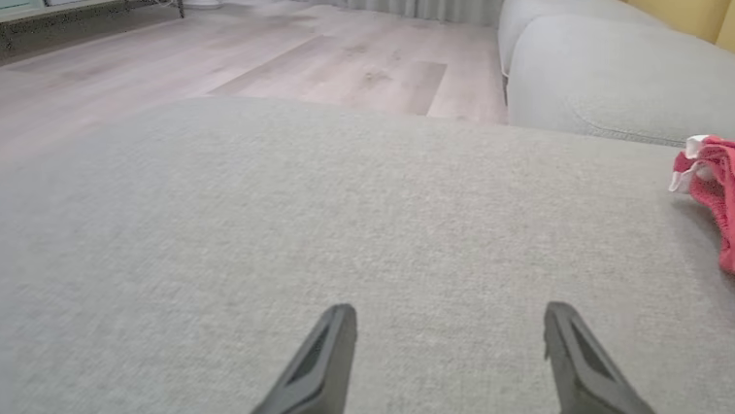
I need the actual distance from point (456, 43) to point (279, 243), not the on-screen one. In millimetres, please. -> The distance is about 2839 millimetres.
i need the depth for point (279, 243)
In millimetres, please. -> Maybe 247 millimetres.
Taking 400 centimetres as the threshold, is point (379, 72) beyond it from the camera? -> no
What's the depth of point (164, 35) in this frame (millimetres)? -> Looks like 2466 millimetres.
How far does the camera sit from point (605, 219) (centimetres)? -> Roughly 26.5 centimetres.
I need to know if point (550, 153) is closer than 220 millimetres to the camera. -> no
